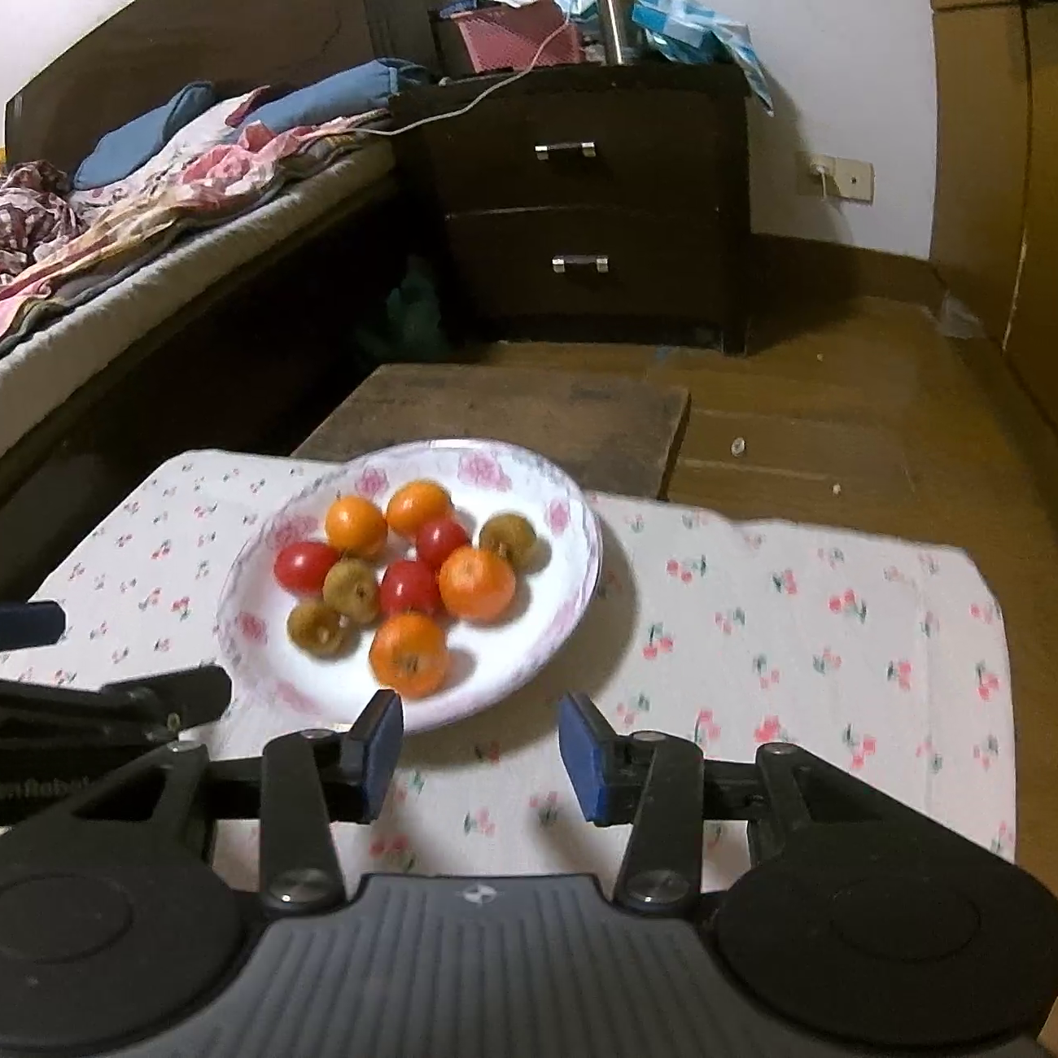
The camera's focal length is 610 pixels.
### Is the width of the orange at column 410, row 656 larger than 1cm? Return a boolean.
True

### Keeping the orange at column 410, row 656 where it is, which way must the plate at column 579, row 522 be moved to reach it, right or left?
Left.

